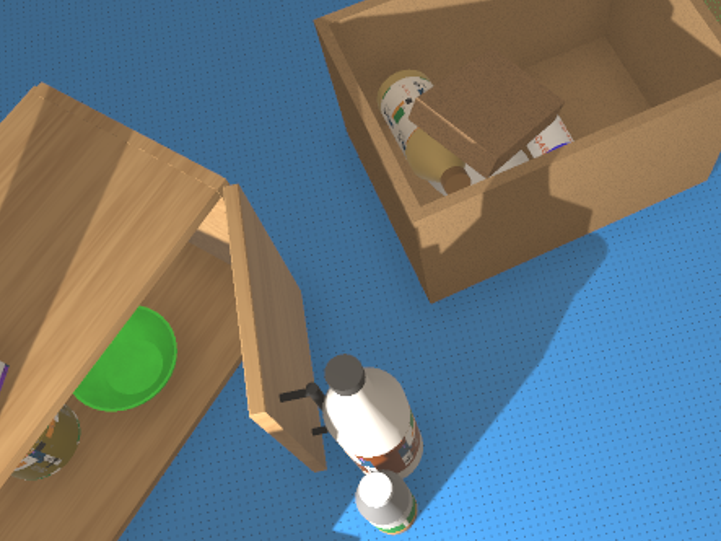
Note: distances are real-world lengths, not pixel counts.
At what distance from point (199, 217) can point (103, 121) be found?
0.14 m

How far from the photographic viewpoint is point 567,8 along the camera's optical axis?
3.421 ft

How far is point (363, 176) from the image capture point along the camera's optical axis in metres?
1.09

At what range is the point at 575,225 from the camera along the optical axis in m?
0.98

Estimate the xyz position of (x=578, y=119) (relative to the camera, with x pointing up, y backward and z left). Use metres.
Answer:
(0.194, -1.080, -0.279)

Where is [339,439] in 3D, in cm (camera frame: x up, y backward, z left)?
(-15.0, -77.6, 1.7)

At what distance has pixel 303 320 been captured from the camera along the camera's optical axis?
101.5 cm

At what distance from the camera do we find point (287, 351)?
868 millimetres

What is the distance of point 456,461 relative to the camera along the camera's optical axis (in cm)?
94.0

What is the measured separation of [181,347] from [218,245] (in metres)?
0.13

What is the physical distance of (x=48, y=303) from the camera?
78.1 centimetres

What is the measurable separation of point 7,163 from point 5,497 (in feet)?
1.23

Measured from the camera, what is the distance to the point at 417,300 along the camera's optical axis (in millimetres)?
1020

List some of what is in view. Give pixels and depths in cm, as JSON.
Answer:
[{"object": "box", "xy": [485, 111], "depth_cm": 90.2}, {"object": "bottle", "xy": [386, 502], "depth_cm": 79.0}, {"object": "bowl", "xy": [132, 364], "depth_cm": 102.3}]
